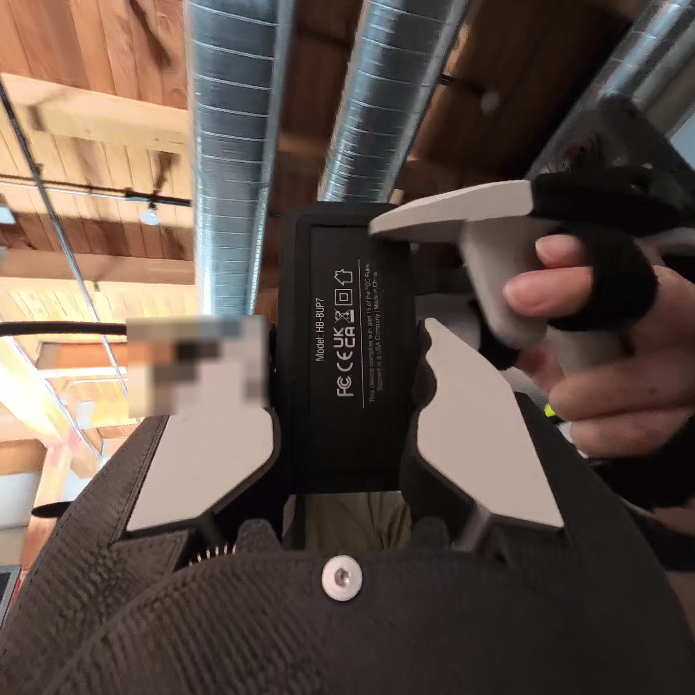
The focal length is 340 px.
Camera distance of the spot at (284, 175)? That's 258 cm.
Camera distance of the spot at (17, 211)? That's 241 cm.
Camera distance of the black USB hub at (346, 352)? That's 12 cm.
Camera distance of the spot at (579, 109)? That's 217 cm.
Camera distance of the spot at (159, 301)? That's 327 cm.
